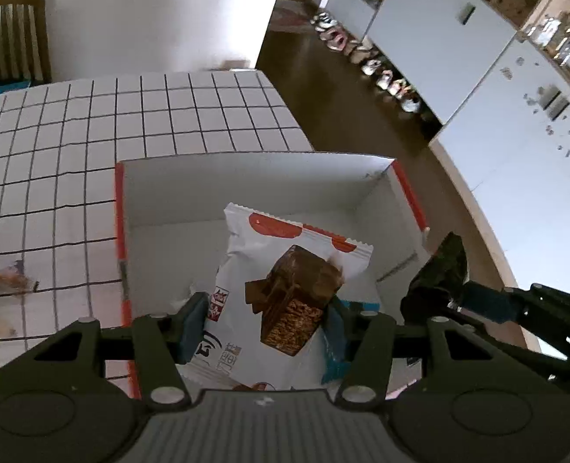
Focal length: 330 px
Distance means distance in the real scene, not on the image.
Pixel 216,90 and pixel 415,106 sit about 191.5 cm from each other.
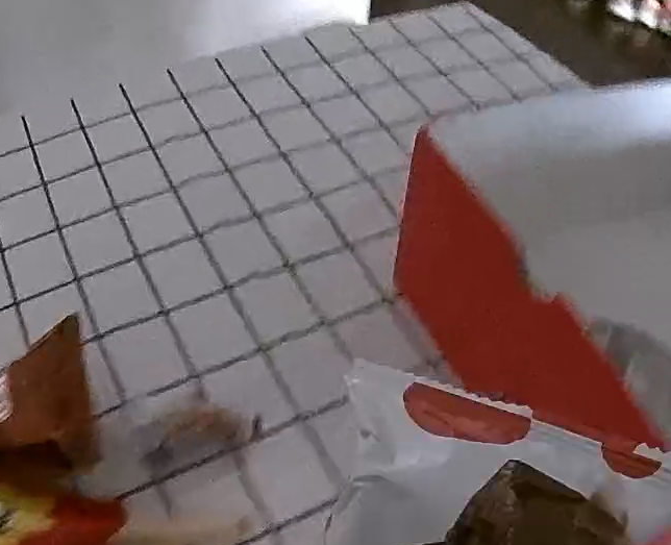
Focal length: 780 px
Pixel 138,338 and pixel 541,262 sit about 23.6 cm from each other.
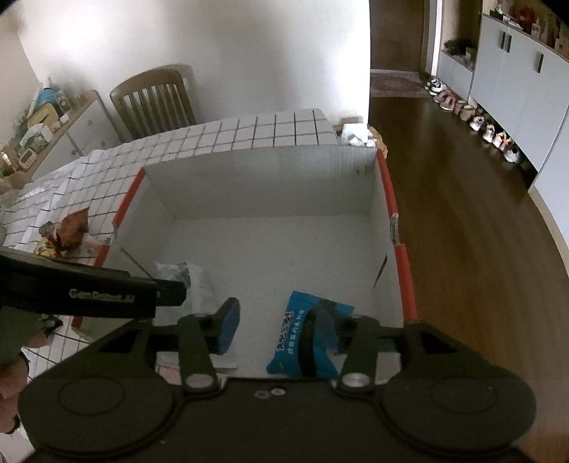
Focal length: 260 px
Pixel 280,202 and pixel 96,261 sit about 22.0 cm from each other.
